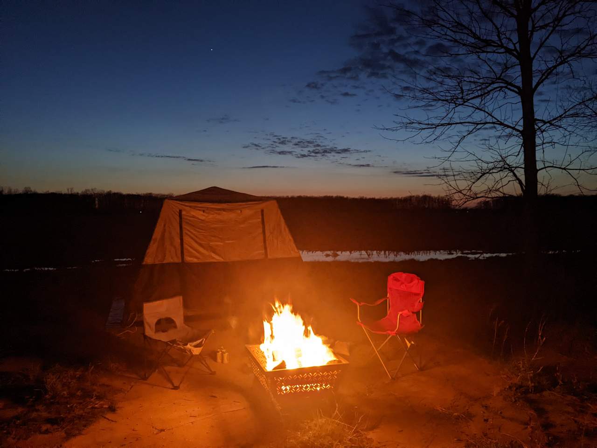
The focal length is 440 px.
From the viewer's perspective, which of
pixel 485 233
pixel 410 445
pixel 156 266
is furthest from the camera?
pixel 485 233

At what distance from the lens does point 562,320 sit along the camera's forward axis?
5500mm

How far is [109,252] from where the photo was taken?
14.4 meters

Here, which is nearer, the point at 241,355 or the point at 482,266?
the point at 241,355

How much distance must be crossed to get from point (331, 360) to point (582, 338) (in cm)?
315

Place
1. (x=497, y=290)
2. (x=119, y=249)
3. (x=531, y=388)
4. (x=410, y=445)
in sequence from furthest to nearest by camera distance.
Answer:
(x=119, y=249)
(x=497, y=290)
(x=531, y=388)
(x=410, y=445)

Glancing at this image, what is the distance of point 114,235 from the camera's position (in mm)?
18250

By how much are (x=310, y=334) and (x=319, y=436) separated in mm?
1160

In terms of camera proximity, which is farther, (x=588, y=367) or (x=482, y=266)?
(x=482, y=266)

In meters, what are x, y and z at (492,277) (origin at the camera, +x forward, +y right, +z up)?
(9.33, 4.14, -1.15)

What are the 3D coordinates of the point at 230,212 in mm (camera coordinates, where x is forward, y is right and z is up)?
(6402, -999, 167)

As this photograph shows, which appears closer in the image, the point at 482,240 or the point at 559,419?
the point at 559,419

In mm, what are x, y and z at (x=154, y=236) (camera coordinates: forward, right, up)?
(5953, -1957, -168)

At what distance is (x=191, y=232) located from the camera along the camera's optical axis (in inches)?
246

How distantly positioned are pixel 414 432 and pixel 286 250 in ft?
12.6

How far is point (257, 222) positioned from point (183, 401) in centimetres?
321

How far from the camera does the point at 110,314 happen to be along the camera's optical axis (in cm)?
603

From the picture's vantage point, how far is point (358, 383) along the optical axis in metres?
4.07

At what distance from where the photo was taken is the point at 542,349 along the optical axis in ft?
15.4

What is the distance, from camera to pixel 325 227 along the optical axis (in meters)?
21.0

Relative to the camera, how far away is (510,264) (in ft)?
36.4

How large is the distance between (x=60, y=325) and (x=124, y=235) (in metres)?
12.8

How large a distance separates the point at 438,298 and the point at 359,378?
373cm
